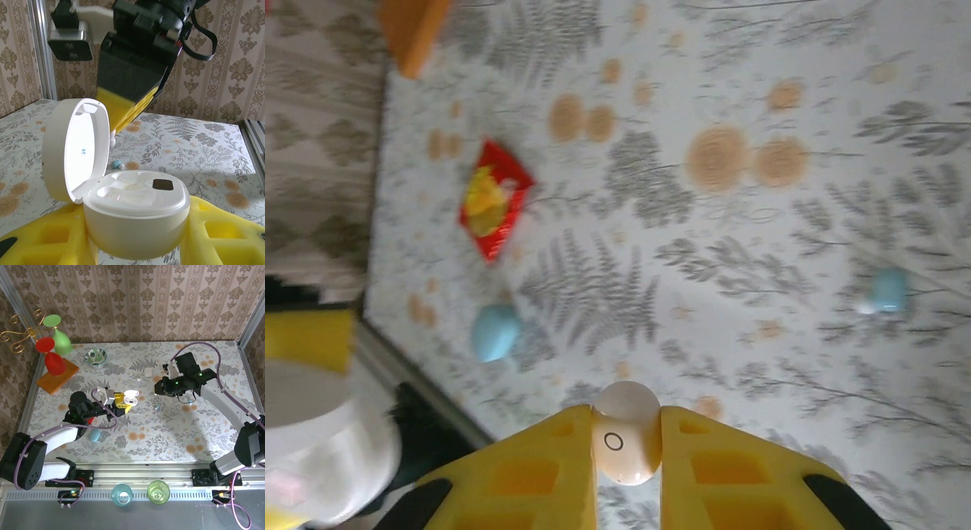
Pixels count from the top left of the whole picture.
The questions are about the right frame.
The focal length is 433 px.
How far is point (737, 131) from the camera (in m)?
0.266
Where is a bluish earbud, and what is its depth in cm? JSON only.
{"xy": [888, 291], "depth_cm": 21.2}
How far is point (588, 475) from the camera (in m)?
0.065
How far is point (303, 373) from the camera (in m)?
0.131
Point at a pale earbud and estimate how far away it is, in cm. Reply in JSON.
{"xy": [622, 444], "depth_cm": 8.4}
